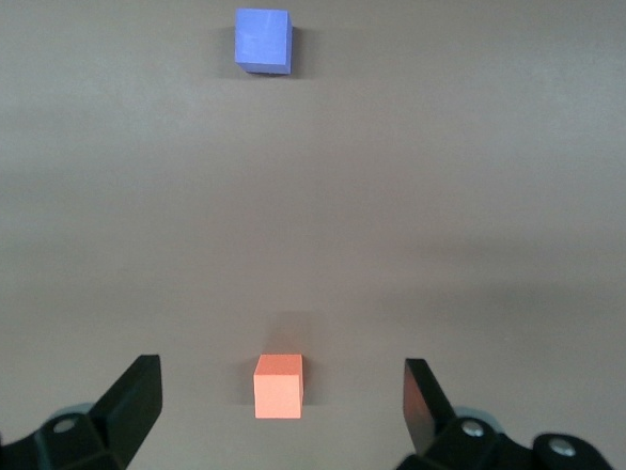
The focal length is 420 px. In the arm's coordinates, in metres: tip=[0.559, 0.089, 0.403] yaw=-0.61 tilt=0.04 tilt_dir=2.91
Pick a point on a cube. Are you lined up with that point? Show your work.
Cube: at (279, 378)
Going straight down, the gripper lands at: (314, 220)
Error right in the picture ~ -0.049 m
Error up in the picture ~ -0.206 m
Picture right, in the arm's axes = (cos(yaw), sin(yaw)) = (cos(-0.61), sin(-0.61)) = (0.820, -0.573)
Picture up, in the arm's axes = (-sin(yaw), cos(yaw)) = (0.573, 0.820)
Move = error right * picture right + error up * picture up = -0.049 * (0.820, -0.573) + (-0.206) * (0.573, 0.820) = (-0.158, -0.141) m
Target = tip + move = (0.559, 0.089) + (-0.158, -0.141) = (0.401, -0.052) m
Length of the move = sqrt((-0.158)**2 + (-0.141)**2) = 0.212 m
Lined up (within 0.02 m)? 0.212 >= 0.02, so no
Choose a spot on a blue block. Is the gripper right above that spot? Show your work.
Blue block: at (262, 29)
Going straight down, the gripper lands at: (314, 220)
Error right in the picture ~ -0.056 m
Error up in the picture ~ 0.232 m
Picture right, in the arm's axes = (cos(yaw), sin(yaw)) = (cos(-0.61), sin(-0.61)) = (0.820, -0.573)
Picture up, in the arm's axes = (-sin(yaw), cos(yaw)) = (0.573, 0.820)
Move = error right * picture right + error up * picture up = -0.056 * (0.820, -0.573) + 0.232 * (0.573, 0.820) = (0.087, 0.222) m
Target = tip + move = (0.559, 0.089) + (0.087, 0.222) = (0.646, 0.311) m
Length of the move = sqrt(0.087**2 + 0.222**2) = 0.238 m
Lined up (within 0.02 m)? 0.238 >= 0.02, so no
